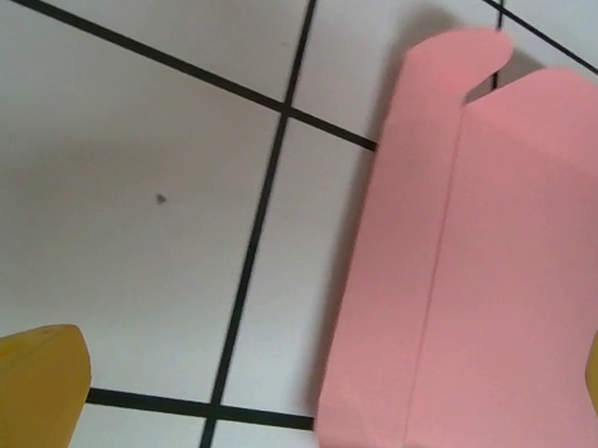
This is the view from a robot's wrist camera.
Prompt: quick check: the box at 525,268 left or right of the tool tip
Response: right

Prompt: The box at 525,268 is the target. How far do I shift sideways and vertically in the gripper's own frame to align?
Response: 8.6 cm right, 6.9 cm down

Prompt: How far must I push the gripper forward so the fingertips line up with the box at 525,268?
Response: 11.6 cm

